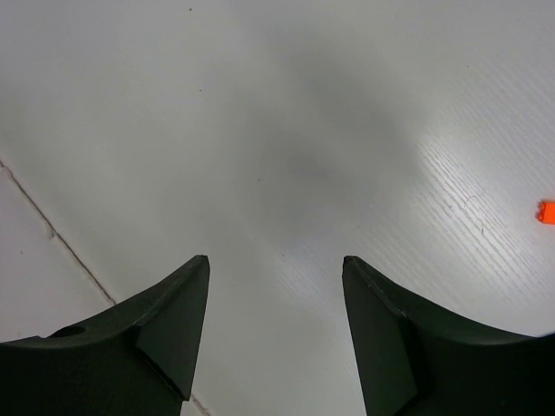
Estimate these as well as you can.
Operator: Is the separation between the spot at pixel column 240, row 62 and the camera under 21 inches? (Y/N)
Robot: Y.
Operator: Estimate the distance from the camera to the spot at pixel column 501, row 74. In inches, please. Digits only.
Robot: 10.0
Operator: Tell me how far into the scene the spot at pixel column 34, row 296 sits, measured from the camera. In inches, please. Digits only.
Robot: 17.2
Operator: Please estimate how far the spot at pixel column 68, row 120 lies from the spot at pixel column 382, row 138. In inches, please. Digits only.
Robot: 12.7
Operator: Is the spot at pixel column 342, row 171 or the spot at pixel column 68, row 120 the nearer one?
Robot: spot at pixel column 342, row 171
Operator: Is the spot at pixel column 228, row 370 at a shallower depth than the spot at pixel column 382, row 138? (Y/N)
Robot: N.
